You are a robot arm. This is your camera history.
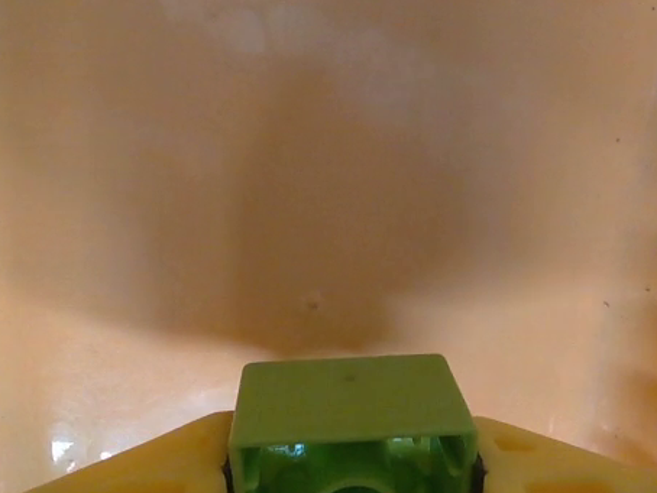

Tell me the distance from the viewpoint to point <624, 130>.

Roughly 10.7 centimetres

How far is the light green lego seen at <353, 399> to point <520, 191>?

Roughly 5.5 centimetres

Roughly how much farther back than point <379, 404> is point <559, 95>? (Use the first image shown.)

Roughly 2.5 centimetres

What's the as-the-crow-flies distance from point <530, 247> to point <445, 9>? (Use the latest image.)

Roughly 4.9 centimetres

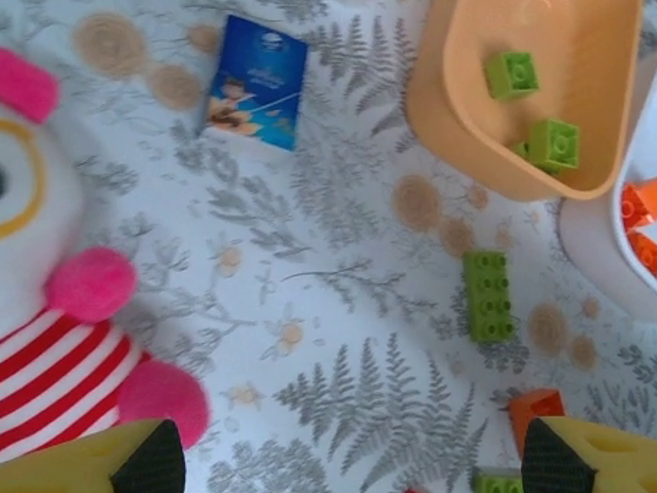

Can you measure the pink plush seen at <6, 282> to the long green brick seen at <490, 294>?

Roughly 30.0 centimetres

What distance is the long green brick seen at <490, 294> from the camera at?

Roughly 39.7 centimetres

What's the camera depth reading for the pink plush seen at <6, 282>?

Roughly 20.9 centimetres

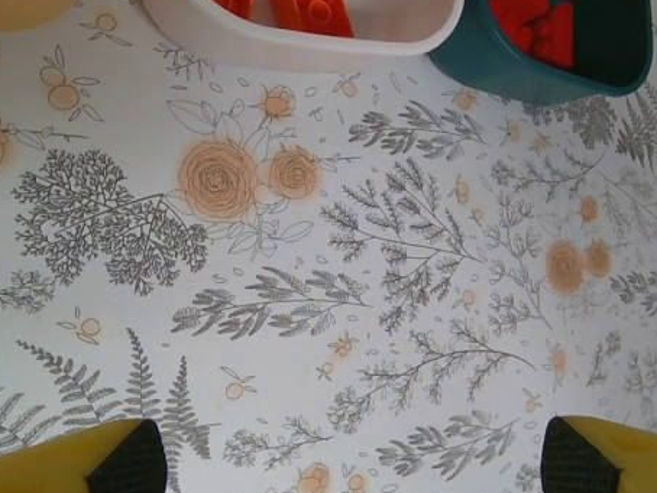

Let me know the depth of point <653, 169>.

Roughly 47.1 centimetres

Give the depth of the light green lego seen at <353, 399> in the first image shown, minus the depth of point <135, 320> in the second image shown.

-22.0 centimetres

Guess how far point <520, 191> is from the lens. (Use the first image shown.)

Roughly 10.9 centimetres

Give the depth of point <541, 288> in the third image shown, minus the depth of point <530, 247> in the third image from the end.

27.7 centimetres

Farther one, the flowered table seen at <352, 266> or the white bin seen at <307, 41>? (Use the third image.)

The flowered table

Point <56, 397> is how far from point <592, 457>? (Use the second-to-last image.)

Roughly 20.7 centimetres

